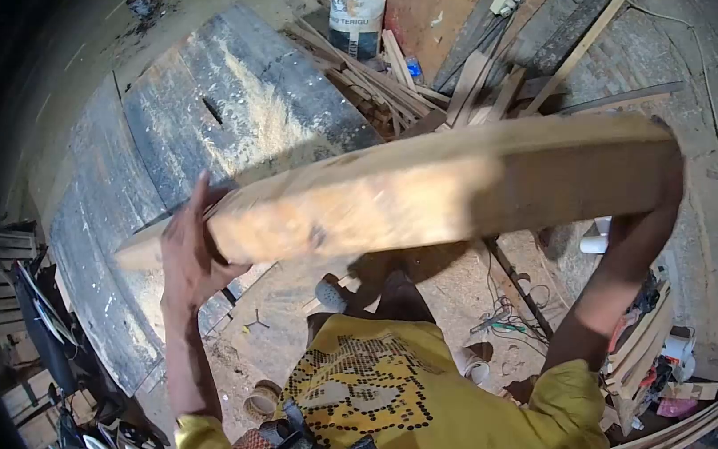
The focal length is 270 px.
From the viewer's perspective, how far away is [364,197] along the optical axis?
0.660 ft

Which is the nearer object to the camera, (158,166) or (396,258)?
(158,166)

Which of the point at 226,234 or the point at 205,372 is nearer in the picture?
the point at 226,234

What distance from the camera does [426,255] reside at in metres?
1.452

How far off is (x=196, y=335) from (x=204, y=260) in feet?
0.406

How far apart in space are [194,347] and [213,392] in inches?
3.53

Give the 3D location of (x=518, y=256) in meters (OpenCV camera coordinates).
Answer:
(0.977, 0.194, 1.469)

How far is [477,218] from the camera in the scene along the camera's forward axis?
0.616 feet

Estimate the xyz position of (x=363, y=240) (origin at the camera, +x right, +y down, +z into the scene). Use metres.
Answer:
(0.004, 0.014, 0.230)

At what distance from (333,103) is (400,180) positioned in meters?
0.577

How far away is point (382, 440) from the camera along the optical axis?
18.3cm

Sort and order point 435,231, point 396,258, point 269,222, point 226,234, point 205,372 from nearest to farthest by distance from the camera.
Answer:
1. point 435,231
2. point 269,222
3. point 226,234
4. point 205,372
5. point 396,258

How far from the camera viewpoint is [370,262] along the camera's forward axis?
141.0cm

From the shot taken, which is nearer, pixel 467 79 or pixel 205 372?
pixel 205 372

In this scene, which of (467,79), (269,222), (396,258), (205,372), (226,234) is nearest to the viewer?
(269,222)

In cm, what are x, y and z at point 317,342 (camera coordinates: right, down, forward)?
(-8.2, 22.2, 47.9)

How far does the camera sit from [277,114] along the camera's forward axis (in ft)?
2.152

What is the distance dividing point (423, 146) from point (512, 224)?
90 mm

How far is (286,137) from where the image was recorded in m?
0.659

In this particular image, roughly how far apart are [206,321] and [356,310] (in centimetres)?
94.2

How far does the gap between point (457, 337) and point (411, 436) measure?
1433 millimetres

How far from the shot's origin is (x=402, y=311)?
681 millimetres

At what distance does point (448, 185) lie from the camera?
17.8 centimetres
